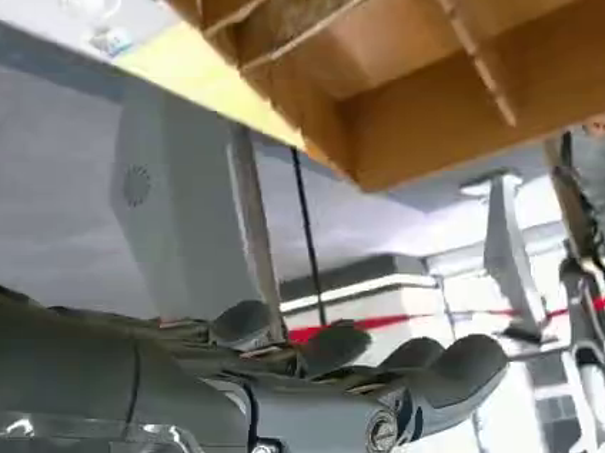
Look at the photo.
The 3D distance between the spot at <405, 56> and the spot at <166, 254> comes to 1.02 m.
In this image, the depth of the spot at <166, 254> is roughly 1.29 m.
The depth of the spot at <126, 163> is 1.40 m.
